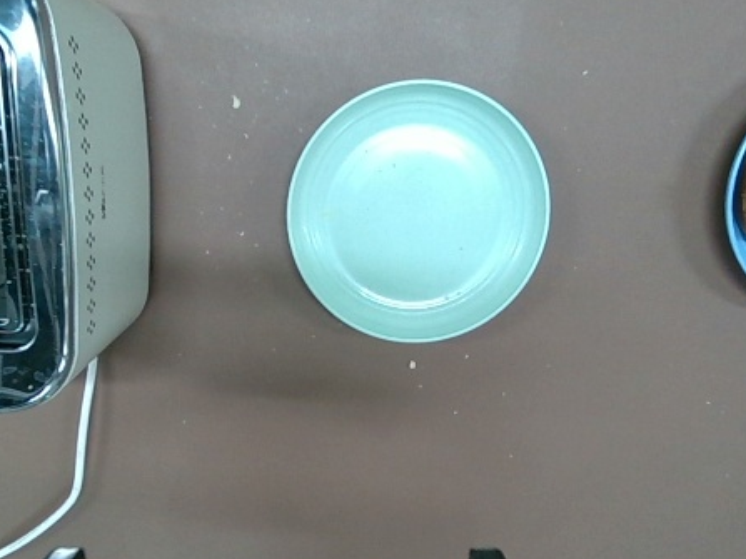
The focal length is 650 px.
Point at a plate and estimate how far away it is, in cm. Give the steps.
Position in the image: (418, 211)
Edges: (287, 211), (548, 211)
Size in the image = 548 - 287 = 261 px
True size: about 19.8 cm
Depth = focal length * true size / size in the image = 650 * 19.8 / 261 = 49.3 cm
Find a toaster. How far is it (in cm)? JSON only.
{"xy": [5, 75], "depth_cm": 31.6}
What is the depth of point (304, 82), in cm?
48.8
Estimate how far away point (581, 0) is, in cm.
47.1
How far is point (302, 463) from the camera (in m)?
0.573
